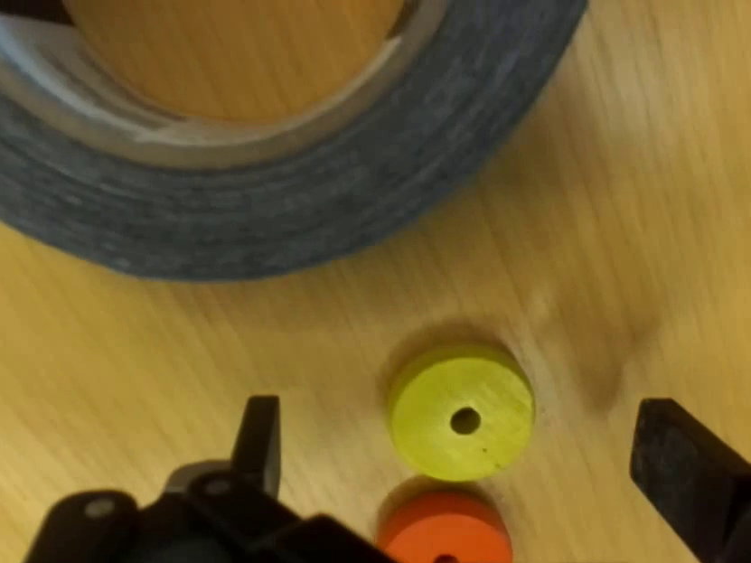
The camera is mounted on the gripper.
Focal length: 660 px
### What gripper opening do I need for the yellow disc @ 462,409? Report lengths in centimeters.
3.6

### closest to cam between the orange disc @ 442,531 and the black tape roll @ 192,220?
black tape roll

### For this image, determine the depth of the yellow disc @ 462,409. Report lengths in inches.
6.6

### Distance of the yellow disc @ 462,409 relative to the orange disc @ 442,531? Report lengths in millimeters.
35

